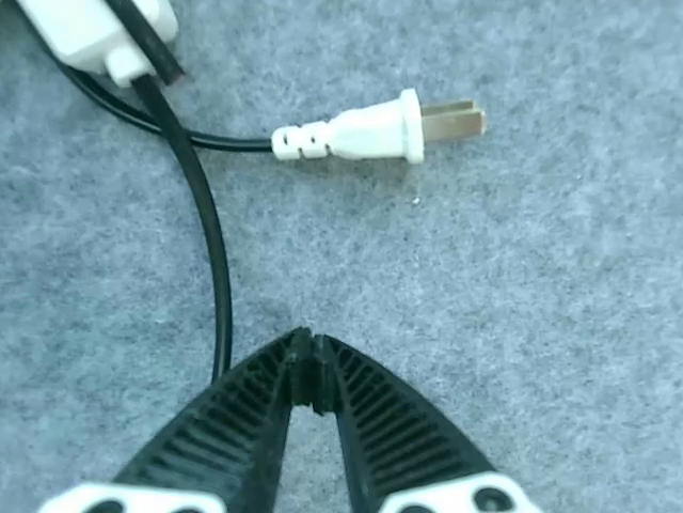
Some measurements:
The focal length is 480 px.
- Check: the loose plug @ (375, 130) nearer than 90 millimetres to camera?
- No.
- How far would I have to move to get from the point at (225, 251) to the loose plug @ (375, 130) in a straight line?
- The loose plug @ (375, 130) lies at a distance from the point at (225, 251) of about 58 millimetres.
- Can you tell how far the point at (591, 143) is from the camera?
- Looking through the camera, the point at (591, 143) is about 142 millimetres away.
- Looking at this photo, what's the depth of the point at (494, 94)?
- The photo places the point at (494, 94) at a depth of 140 millimetres.
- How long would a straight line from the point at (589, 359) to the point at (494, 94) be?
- The direct distance between the point at (589, 359) and the point at (494, 94) works out to 86 millimetres.
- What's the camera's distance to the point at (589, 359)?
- The point at (589, 359) has a depth from the camera of 151 millimetres.
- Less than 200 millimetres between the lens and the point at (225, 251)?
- Yes.
